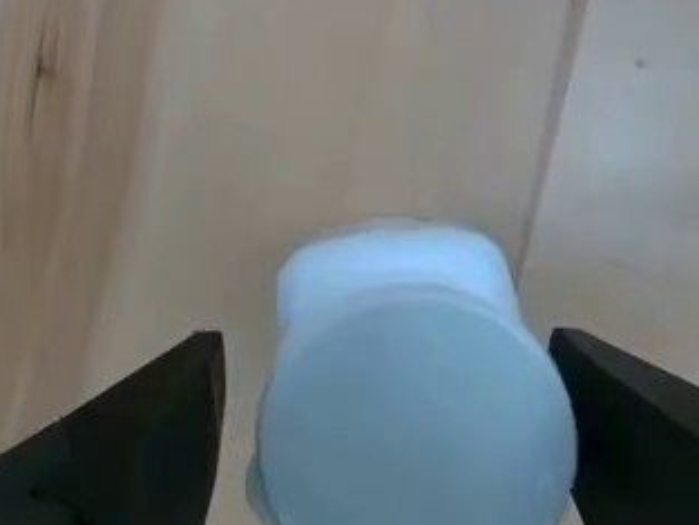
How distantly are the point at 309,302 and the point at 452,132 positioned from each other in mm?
79

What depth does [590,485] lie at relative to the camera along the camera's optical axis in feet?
0.305

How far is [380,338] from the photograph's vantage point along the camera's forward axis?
0.087m

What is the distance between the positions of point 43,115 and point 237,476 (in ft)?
0.326

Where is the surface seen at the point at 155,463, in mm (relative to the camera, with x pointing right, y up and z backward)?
(-20, -21, -74)

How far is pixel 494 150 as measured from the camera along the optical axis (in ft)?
0.545

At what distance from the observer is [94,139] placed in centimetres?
16.9

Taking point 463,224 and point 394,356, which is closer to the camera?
point 394,356

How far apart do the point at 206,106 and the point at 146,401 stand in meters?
0.103

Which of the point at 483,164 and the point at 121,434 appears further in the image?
the point at 483,164

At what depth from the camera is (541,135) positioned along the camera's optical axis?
16.6 cm

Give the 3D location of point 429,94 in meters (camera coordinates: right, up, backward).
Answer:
(0.018, 0.038, -0.165)

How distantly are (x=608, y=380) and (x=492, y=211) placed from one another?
85 millimetres

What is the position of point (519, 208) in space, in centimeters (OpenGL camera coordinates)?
(3.9, 1.2, -16.7)

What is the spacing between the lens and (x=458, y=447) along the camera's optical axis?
88mm

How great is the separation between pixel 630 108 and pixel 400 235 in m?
0.083

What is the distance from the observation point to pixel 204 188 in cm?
17.0

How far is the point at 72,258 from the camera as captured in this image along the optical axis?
0.567 ft

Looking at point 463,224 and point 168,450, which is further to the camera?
point 463,224

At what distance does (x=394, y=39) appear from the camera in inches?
6.47
